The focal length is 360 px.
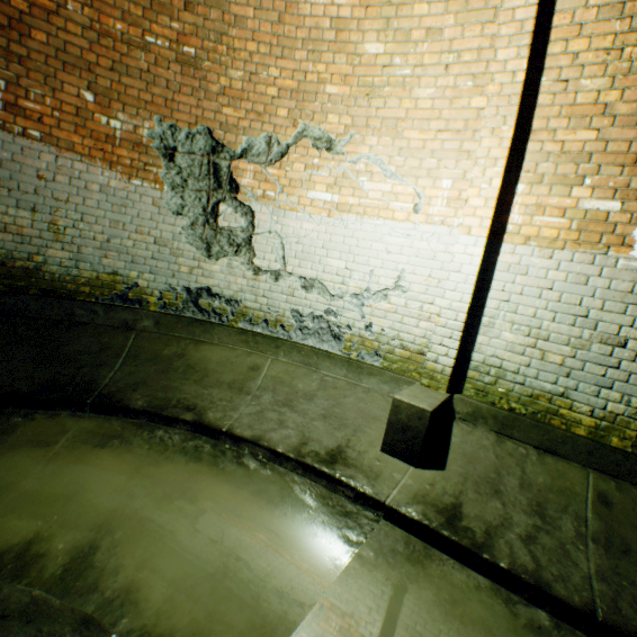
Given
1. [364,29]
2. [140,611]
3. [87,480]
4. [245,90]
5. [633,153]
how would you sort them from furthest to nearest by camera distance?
1. [245,90]
2. [364,29]
3. [633,153]
4. [87,480]
5. [140,611]

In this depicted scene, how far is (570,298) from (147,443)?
151 inches

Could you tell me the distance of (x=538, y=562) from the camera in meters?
2.32

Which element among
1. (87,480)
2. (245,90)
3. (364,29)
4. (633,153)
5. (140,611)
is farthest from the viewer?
(245,90)

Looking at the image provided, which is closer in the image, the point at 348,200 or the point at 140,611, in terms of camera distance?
the point at 140,611

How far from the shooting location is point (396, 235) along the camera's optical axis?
4.00m

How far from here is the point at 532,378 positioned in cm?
341

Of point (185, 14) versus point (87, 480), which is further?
point (185, 14)

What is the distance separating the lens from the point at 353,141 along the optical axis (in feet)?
13.2

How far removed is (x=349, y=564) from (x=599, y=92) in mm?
4003

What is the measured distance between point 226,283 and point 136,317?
1183 millimetres

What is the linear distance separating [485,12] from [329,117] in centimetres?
167

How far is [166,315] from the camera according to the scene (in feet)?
14.8

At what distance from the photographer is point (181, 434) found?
317 centimetres

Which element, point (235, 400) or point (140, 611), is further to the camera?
point (235, 400)

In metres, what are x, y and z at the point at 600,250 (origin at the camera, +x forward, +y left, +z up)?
(3.12, -2.43, 0.59)

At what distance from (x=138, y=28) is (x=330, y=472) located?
187 inches

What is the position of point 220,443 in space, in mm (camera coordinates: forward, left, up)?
(3156, 864, -1098)

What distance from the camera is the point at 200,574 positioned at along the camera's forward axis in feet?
6.14

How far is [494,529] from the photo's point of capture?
8.35ft

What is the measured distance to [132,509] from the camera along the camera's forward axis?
221 centimetres

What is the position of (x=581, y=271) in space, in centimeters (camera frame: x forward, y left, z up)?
(319, -232, 41)

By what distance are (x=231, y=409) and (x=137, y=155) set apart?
3.14 meters
